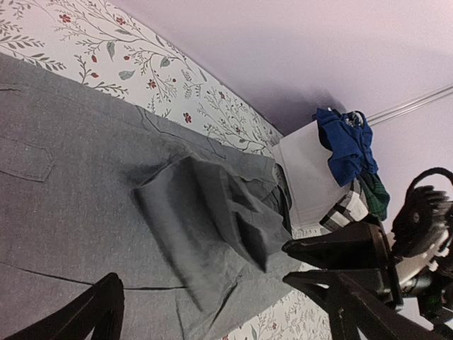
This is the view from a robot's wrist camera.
Q: Robot self-check: advance 200 mm in gripper direction; still short of the grey cloth garment located at 79,146? (Y/N)
A: N
Q: Should the TCP slide left or right to align with the grey cloth garment located at 79,146?
A: left
Q: Figure out if the end effector must move up or down in its own image frame to point at the grey cloth garment located at 79,146.
A: up
